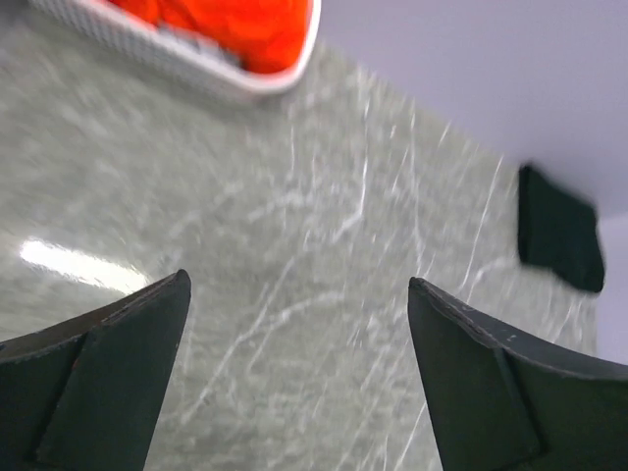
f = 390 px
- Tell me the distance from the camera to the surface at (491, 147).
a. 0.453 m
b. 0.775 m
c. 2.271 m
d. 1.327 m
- b
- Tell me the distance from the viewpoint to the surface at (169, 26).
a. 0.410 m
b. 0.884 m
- a
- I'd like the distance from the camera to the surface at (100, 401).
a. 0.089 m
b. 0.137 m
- a
